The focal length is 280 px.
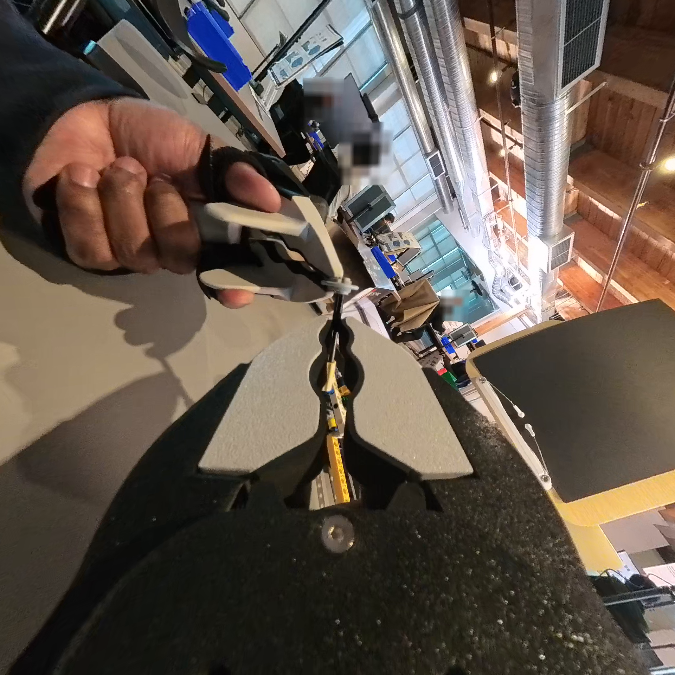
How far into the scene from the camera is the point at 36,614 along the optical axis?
0.321 feet

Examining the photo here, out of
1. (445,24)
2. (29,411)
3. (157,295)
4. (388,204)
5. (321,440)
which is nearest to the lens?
(321,440)

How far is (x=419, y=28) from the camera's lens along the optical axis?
13.511 feet

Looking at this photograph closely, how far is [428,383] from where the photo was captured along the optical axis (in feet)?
0.295

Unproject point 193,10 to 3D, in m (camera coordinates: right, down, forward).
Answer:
(-0.638, -1.447, 1.252)

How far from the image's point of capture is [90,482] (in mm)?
127

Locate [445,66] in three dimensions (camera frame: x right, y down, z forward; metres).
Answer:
(1.546, -3.879, 4.050)

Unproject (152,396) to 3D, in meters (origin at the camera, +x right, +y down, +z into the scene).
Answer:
(-0.112, 0.036, 0.171)

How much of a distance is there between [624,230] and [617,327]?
3.368 meters

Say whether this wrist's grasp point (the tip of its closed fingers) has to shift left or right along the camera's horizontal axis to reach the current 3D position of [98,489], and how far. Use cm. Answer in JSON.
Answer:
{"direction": "left", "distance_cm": 10.8}

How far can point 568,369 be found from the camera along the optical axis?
555 mm

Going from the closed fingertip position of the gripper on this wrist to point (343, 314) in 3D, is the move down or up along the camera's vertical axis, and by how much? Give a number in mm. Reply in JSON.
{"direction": "up", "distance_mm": 39}

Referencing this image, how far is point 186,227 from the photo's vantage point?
16.6 centimetres

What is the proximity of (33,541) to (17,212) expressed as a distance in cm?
16.6

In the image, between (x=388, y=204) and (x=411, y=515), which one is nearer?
(x=411, y=515)

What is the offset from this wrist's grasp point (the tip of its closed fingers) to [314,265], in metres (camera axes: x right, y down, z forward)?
(-0.012, -0.030, 0.007)

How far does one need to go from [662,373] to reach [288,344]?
741mm

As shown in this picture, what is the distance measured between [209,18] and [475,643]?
1.952m

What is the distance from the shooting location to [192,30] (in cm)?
124.0

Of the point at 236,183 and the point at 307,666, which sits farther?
the point at 236,183

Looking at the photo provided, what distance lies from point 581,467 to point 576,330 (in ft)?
0.894

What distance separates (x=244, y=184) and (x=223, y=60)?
176.6cm

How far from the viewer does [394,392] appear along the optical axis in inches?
3.37

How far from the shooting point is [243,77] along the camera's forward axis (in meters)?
1.385

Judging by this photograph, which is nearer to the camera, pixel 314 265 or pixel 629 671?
pixel 629 671

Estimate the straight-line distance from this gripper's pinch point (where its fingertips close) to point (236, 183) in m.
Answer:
0.091

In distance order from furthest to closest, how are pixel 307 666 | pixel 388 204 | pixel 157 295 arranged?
pixel 388 204
pixel 157 295
pixel 307 666
